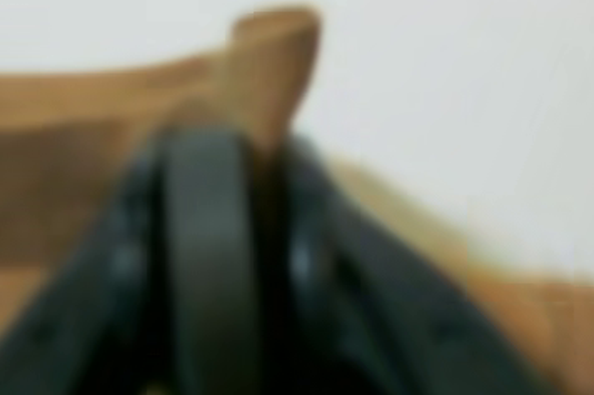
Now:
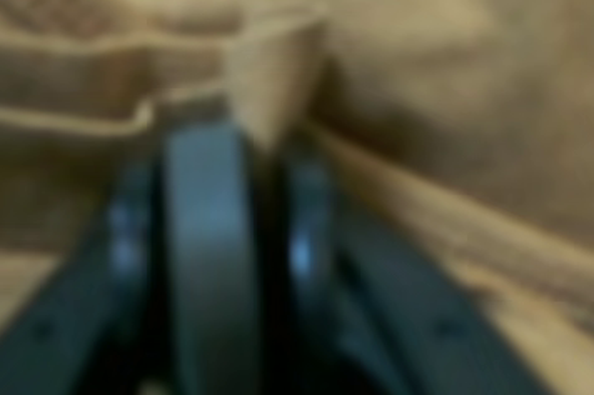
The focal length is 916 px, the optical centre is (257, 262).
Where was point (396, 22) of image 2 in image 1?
hidden
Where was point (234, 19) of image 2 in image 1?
hidden
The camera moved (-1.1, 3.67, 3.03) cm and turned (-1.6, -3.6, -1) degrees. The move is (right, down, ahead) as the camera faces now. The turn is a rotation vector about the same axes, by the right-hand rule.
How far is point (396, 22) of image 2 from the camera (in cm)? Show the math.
Match in image 1: hidden, so can't triangulate
Depth ≈ 11.0 cm
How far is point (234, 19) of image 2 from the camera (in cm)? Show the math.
Match in image 1: hidden, so can't triangulate
Depth ≈ 11.2 cm
